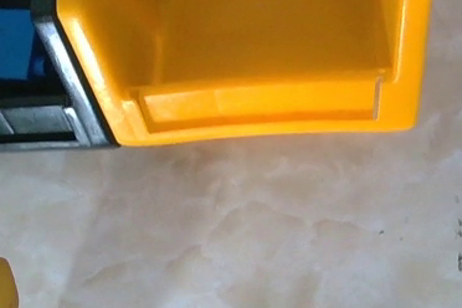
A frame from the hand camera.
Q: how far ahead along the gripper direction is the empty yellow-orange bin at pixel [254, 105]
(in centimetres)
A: approx. 9.8 centimetres
